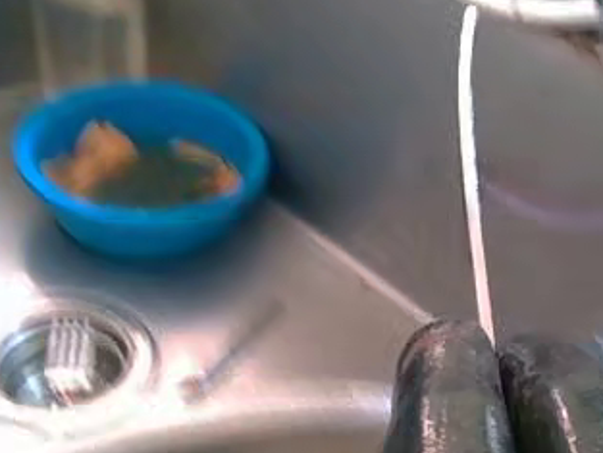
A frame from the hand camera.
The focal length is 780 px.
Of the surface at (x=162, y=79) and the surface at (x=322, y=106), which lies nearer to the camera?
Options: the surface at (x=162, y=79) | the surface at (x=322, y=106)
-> the surface at (x=322, y=106)
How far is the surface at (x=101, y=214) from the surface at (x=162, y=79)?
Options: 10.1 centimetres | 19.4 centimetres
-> 19.4 centimetres
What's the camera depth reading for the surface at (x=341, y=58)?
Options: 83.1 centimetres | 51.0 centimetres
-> 51.0 centimetres
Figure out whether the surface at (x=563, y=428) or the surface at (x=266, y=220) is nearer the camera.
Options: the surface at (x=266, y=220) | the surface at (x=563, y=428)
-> the surface at (x=563, y=428)
